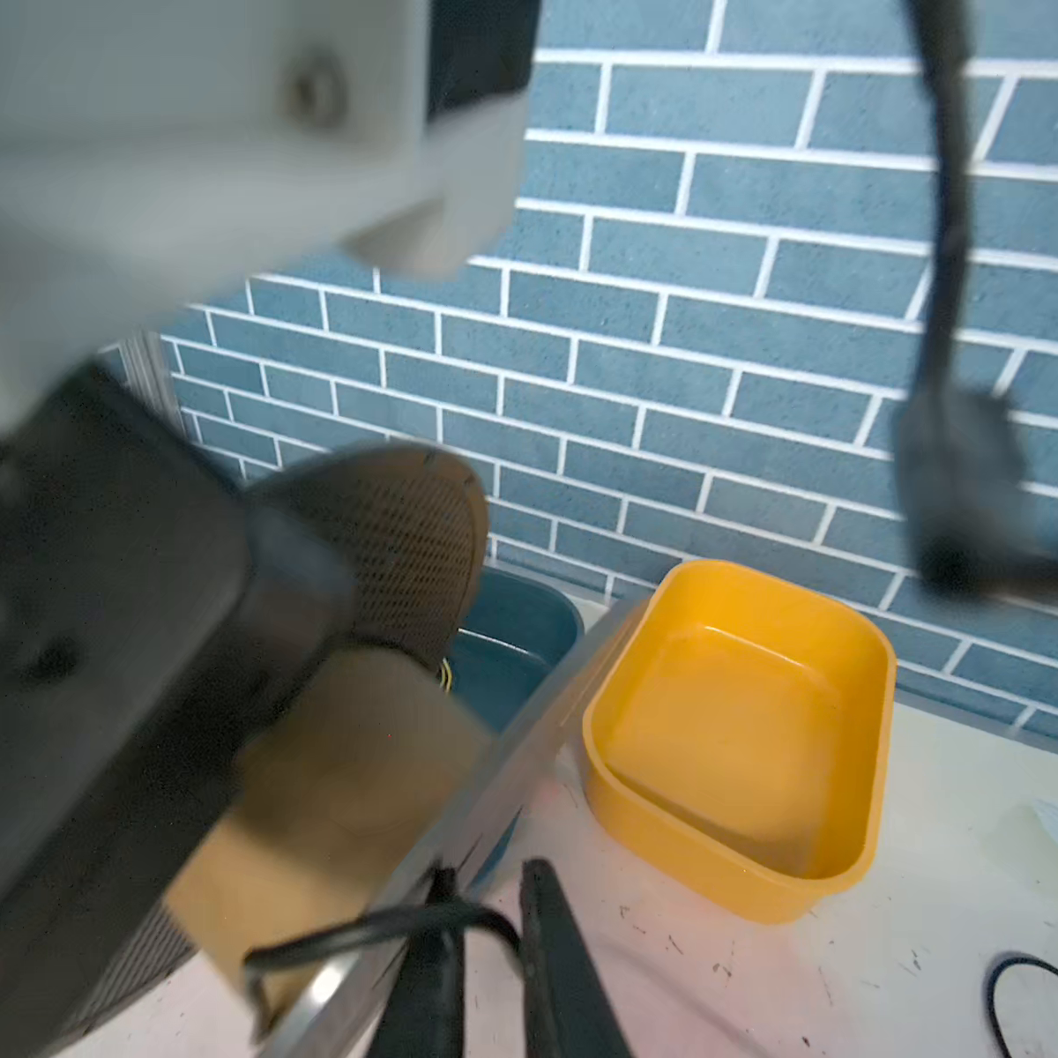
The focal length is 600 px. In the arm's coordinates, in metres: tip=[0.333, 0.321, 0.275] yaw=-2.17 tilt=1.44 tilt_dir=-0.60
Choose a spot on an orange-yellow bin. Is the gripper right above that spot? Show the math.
Orange-yellow bin: pixel (738, 714)
Where the gripper would land: below the picture
Offset right in the picture ≈ 0.202 m
Offset up in the picture ≈ 0.259 m
Picture right, in the arm's axes = (cos(yaw), sin(yaw)) = (cos(-2.17), sin(-2.17)) = (-0.564, -0.826)
Picture up, in the arm's axes = (-sin(yaw), cos(yaw)) = (0.826, -0.564)
Move = offset right · picture right + offset up · picture up = 0.202 · (-0.564, -0.826) + 0.259 · (0.826, -0.564) = (0.100, -0.313) m
Goal = tip + move = (0.333, 0.321) + (0.100, -0.313) = (0.433, 0.008) m
Length of the move = √(0.100² + (-0.313)²) = 0.329 m
Lined up (within 0.02 m)? 0.329 ≥ 0.02, so no
